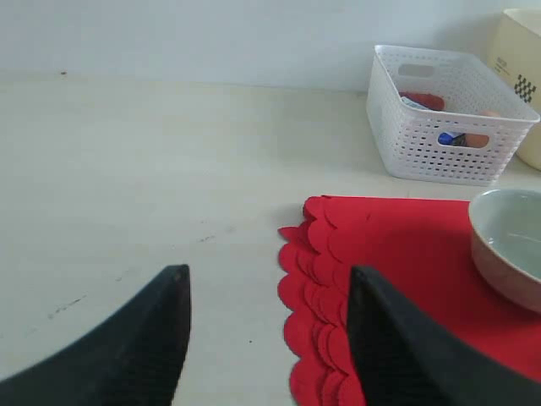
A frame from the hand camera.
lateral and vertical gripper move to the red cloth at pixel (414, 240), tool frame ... 5 inches to the right, 4 inches down
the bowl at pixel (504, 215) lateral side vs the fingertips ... right
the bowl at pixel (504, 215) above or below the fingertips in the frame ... above
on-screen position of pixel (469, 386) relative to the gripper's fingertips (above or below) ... below
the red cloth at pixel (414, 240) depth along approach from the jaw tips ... 10 inches
